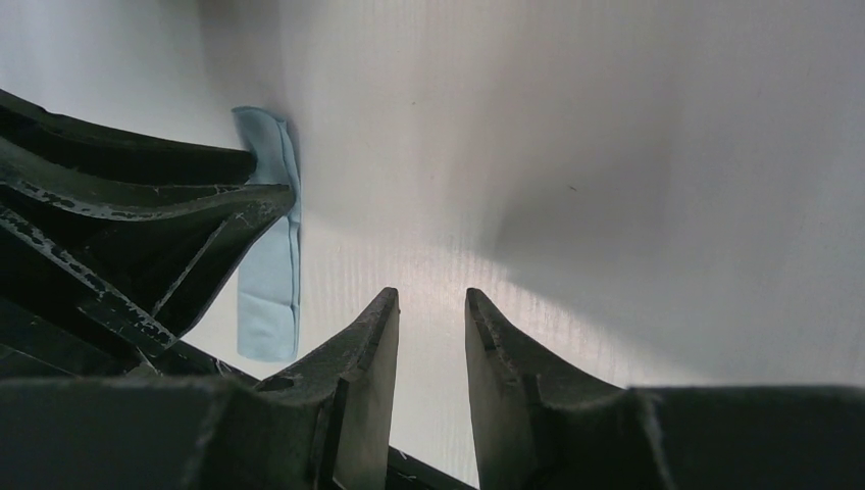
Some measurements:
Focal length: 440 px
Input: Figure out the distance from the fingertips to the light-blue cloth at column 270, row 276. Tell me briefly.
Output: approx 12.4 centimeters
